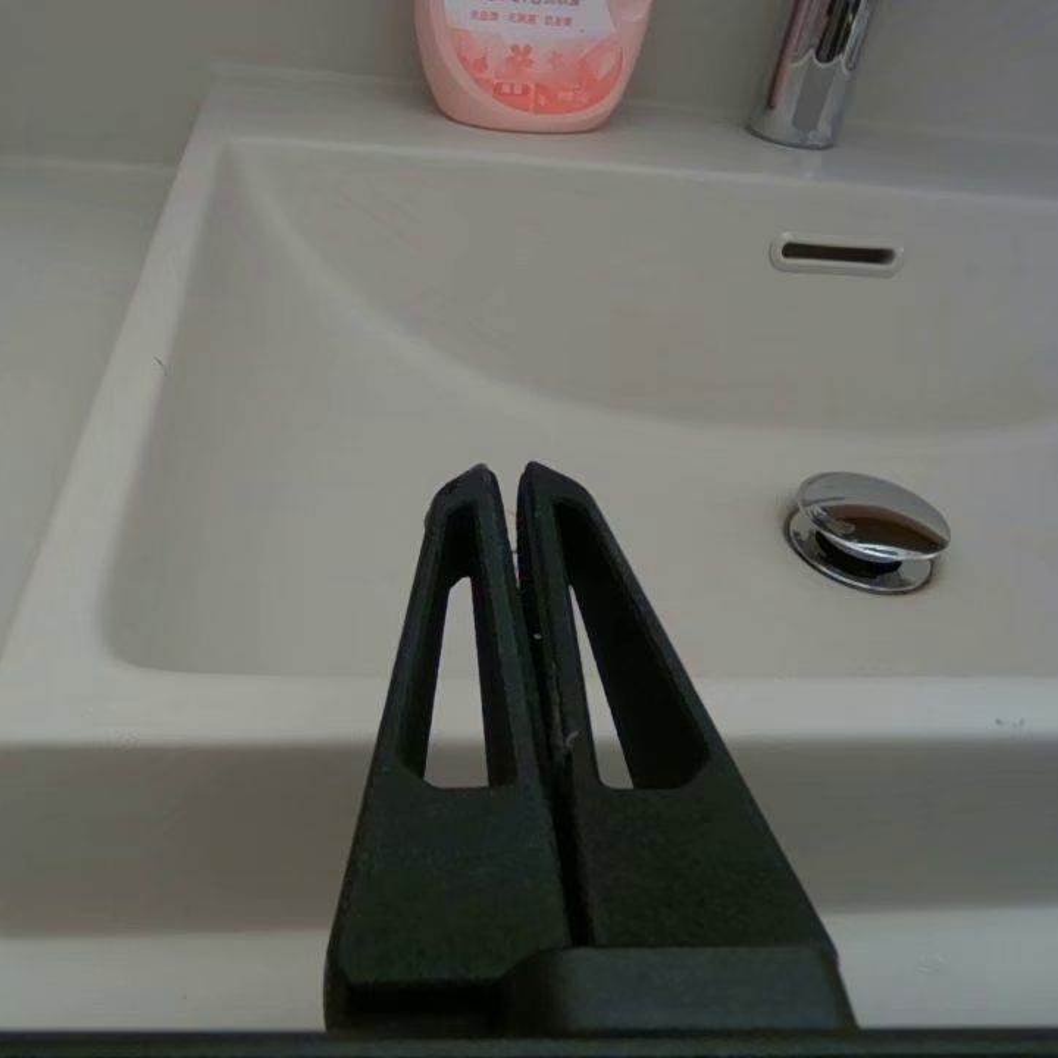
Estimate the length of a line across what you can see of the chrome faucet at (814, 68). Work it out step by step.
True size ≈ 4.0 cm
Edges: (776, 56), (853, 80)
Apparent size = √((853 - 776)² + (80 - 56)²) = 81 px
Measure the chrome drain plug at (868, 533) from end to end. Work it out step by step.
True size ≈ 6.4 cm
Edges: (795, 497), (934, 566)
Apparent size = √((934 - 795)² + (566 - 497)²) = 155 px
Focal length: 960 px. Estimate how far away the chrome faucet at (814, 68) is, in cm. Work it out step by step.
Depth = focal length · true size / apparent size = 960 · 4.0 / 81 = 47.4 cm
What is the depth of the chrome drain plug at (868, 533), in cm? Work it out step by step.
Depth = focal length · true size / apparent size = 960 · 6.4 / 155 = 39.6 cm
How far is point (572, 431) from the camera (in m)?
0.461
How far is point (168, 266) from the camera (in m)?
0.271
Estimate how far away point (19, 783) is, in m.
0.157
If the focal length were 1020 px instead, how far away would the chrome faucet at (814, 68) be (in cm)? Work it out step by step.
Depth = focal length · true size / apparent size = 1020 · 4.0 / 81 = 50.4 cm
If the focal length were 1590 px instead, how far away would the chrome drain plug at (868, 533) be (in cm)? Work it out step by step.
Depth = focal length · true size / apparent size = 1590 · 6.4 / 155 = 65.7 cm
